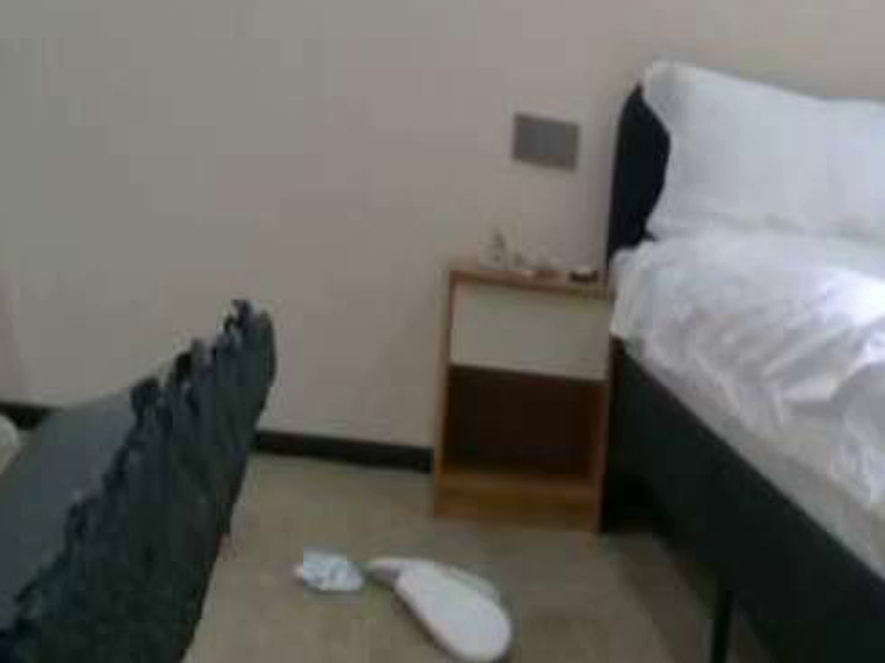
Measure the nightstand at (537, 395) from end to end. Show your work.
Physical size ≈ 39.6 cm
Edges: (441, 387), (608, 401)
Size in pixels = √((608 - 441)² + (401 - 387)²) = 168 px
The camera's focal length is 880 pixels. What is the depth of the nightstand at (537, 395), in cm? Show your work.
Distance from the camera = focal length · physical size / size in pixels = 880 · 39.6 / 168 = 207.4 cm
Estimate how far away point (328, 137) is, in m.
2.189
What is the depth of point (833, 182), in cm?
212.7
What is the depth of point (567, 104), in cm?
228.5
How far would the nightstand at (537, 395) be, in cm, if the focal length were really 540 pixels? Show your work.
Distance from the camera = focal length · physical size / size in pixels = 540 · 39.6 / 168 = 127.3 cm
